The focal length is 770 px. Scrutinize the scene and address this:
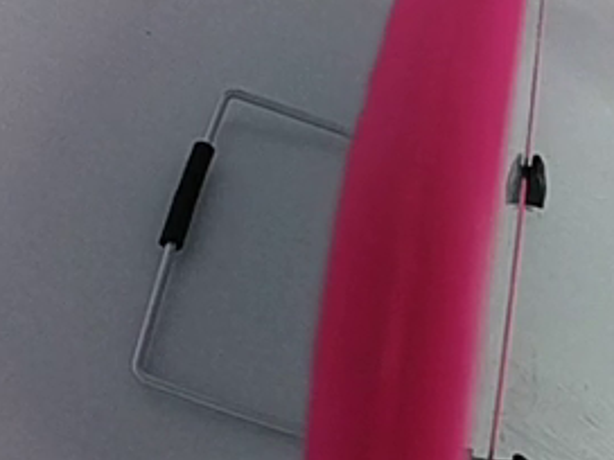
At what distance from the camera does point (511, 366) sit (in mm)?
340

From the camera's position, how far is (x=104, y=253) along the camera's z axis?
332 millimetres

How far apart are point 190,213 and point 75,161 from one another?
2.51 inches

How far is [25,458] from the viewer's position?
280 millimetres

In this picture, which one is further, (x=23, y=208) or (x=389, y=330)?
(x=23, y=208)

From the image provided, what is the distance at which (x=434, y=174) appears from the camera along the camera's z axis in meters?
0.060

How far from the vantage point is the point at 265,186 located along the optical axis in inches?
14.42

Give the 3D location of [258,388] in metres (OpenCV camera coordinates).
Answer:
(-0.021, 0.065, 0.313)

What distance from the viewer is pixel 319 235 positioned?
35.8 cm

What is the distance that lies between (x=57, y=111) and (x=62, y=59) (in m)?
0.034

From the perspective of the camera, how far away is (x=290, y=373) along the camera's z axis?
1.048ft

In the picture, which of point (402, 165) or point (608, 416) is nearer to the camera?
point (402, 165)

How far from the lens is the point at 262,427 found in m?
0.305

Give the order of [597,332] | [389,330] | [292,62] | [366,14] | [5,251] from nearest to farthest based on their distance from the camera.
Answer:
[389,330], [5,251], [597,332], [292,62], [366,14]

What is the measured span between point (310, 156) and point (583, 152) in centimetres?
16.2

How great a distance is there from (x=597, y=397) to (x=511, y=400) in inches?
1.81

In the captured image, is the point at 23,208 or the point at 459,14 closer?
the point at 459,14

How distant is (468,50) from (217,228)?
291 mm

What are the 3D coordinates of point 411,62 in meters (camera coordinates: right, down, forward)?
(0.009, -0.014, 0.064)

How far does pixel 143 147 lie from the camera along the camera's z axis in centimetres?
36.4

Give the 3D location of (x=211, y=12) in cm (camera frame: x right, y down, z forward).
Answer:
(-5.6, -12.1, 42.0)

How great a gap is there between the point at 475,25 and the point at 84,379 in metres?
0.271

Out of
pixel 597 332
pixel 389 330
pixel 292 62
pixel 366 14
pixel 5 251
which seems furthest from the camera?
pixel 366 14
